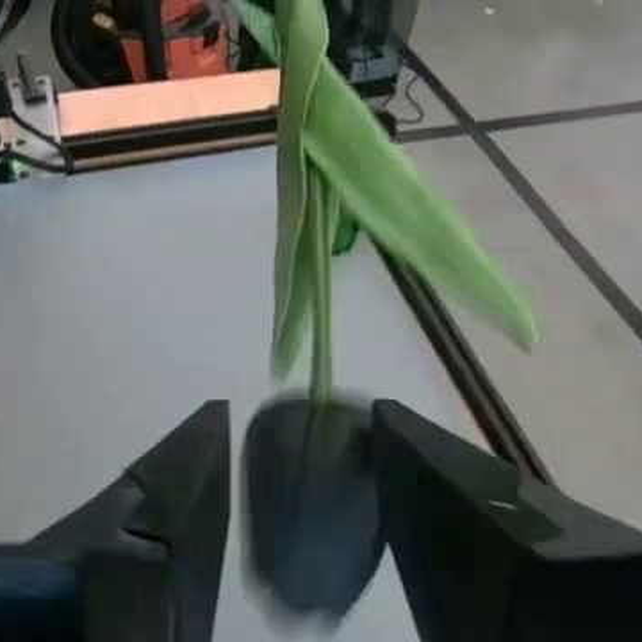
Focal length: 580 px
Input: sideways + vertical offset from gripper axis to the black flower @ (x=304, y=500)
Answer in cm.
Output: Right: 0.2 centimetres, down: 2.6 centimetres
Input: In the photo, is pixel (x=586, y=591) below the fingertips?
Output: Yes
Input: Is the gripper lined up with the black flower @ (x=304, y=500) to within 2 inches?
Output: Yes
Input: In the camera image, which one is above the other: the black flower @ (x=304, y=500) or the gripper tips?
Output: The gripper tips
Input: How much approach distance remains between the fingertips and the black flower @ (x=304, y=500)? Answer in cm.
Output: About 1.1 centimetres
